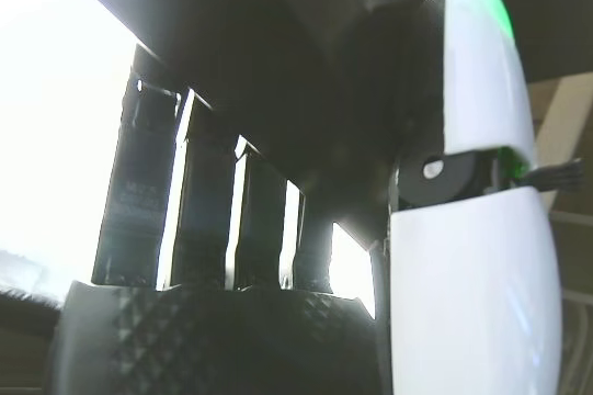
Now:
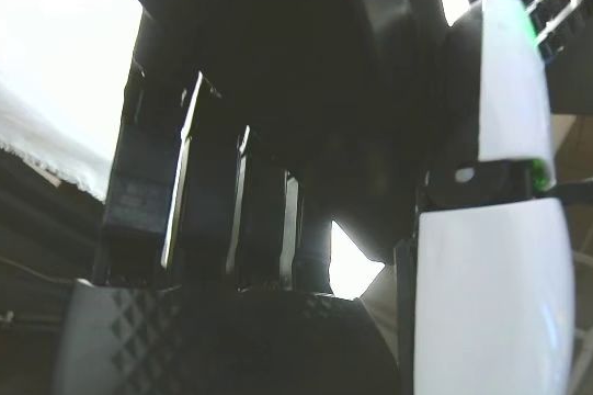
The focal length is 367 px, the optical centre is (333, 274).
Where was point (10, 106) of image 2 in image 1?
out of view
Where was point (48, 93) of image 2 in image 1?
out of view
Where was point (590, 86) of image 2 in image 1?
out of view
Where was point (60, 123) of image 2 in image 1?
out of view
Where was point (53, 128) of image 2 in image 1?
out of view
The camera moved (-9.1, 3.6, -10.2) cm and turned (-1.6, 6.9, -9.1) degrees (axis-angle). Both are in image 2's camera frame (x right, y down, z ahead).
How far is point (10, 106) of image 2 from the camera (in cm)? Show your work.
Same point in image 1: out of view, so can't triangulate
Depth: about 29.5 cm
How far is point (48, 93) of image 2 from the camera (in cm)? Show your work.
Same point in image 1: out of view, so can't triangulate
Depth: about 30.9 cm
